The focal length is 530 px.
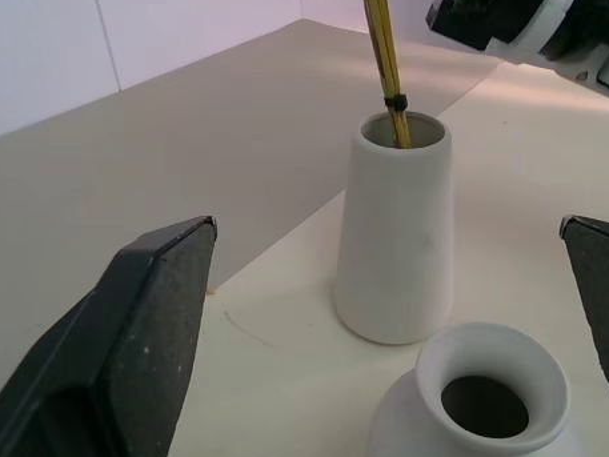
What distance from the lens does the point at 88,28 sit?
0.655 metres

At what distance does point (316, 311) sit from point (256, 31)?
0.643 m

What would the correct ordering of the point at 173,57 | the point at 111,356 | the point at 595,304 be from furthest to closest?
the point at 173,57
the point at 595,304
the point at 111,356

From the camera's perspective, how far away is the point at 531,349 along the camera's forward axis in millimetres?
170

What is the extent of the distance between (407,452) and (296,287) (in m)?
0.225

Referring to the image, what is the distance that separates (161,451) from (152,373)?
0.037ft

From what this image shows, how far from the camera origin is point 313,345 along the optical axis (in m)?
0.345

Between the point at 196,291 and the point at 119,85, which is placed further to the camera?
the point at 119,85

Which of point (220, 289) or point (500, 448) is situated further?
point (220, 289)

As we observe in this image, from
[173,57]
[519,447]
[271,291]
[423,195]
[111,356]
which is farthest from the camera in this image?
[173,57]

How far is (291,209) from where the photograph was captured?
0.466 m

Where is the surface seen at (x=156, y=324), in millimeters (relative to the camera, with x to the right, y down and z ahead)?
(-20, 13, 73)

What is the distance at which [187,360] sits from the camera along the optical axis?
0.278ft

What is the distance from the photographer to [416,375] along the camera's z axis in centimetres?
16.3

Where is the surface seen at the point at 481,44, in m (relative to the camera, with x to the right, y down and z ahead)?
(0.082, -0.086, 0.234)

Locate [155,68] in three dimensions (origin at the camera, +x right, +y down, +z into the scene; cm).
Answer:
(-21.4, -23.1, 75.2)

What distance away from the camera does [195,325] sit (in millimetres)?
90

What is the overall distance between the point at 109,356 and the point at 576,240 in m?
0.083

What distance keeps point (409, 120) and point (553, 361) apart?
0.548 ft

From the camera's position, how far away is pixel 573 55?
23.7cm

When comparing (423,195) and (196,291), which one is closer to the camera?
(196,291)

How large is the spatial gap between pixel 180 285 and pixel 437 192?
21.9cm

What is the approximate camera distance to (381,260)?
0.989ft
